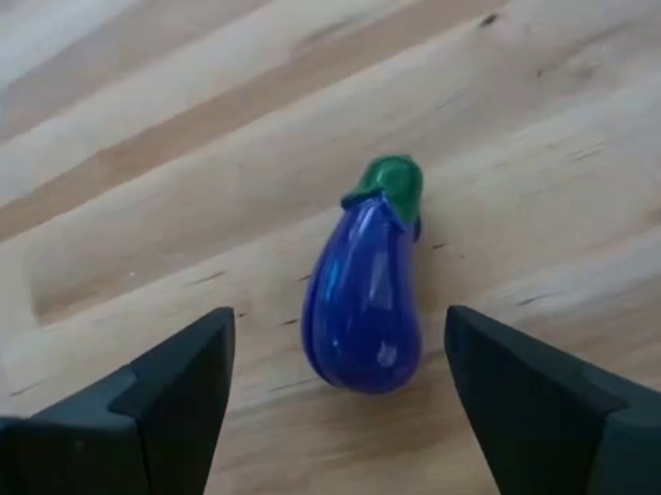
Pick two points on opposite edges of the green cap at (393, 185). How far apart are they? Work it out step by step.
Physical size ≈ 1.9 cm
Edge pixels: (362, 175), (421, 194)
Apparent size = sqrt((421 - 362)^2 + (194 - 175)^2) = 62 px
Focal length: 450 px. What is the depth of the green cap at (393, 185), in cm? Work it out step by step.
Distance from the camera = focal length * physical size / apparent size = 450 * 1.9 / 62 = 13.8 cm
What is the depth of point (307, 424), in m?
0.157
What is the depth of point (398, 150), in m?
0.159
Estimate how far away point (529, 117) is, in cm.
14.9
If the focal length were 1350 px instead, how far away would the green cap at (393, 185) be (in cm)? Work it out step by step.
Distance from the camera = focal length * physical size / apparent size = 1350 * 1.9 / 62 = 41.4 cm
